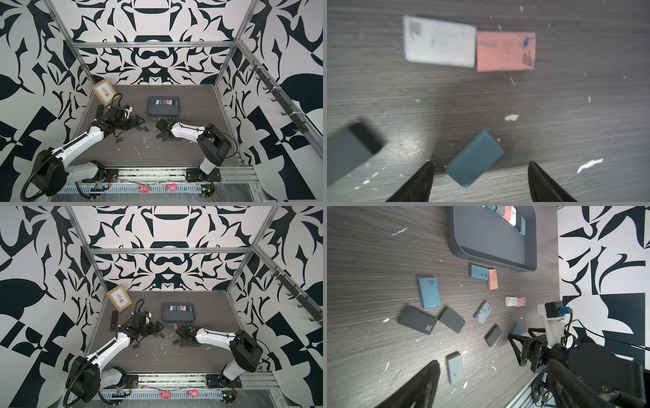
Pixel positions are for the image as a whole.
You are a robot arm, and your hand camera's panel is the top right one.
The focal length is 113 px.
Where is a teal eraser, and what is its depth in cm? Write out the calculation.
Location: (474, 159)
Edges: (463, 149), (485, 171)
Apparent size = sqrt((485 - 463)^2 + (171 - 149)^2) = 31 px
Physical size ≈ 2.5 cm
Depth = focal length * physical size / apparent size = 113 * 2.5 / 31 = 9.1 cm
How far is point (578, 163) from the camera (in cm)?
11.8
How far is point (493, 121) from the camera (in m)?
0.10
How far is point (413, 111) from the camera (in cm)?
8.5
